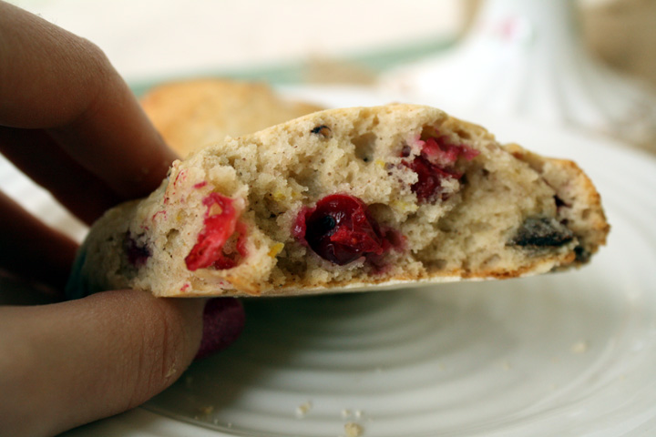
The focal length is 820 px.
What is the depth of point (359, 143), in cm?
13.2
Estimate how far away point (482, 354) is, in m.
0.153
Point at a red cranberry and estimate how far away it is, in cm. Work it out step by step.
Location: (340, 229)
Opposite edges: (296, 218), (390, 243)
Size in the image = √((390 - 296)² + (243 - 218)²) = 97 px
Actual size ≈ 1.5 cm
Distance from the camera = focal length · actual size / size in the image = 820 · 1.5 / 97 = 12.7 cm
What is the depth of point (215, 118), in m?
0.189
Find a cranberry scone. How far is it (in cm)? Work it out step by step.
Location: (345, 210)
Opposite edges: (90, 232), (593, 188)
Size in the image = √((593 - 90)² + (232 - 188)²) = 505 px
Actual size ≈ 8.0 cm
Distance from the camera = focal length · actual size / size in the image = 820 · 8.0 / 505 = 13.0 cm
